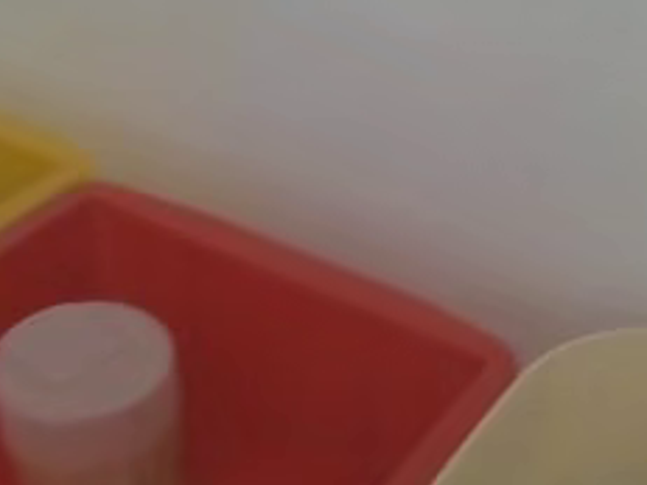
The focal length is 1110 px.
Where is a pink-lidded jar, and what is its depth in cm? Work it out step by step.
Position in the image: (85, 396)
Endpoints: (12, 455), (179, 443)
Size in pixels = sqrt((179 - 12)**2 + (455 - 443)**2) = 167 px
Real size ~ 4.5 cm
Depth = focal length * real size / size in pixels = 1110 * 4.5 / 167 = 29.9 cm
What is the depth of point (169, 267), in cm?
38.1
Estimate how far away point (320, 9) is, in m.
0.356
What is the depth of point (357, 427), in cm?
37.4
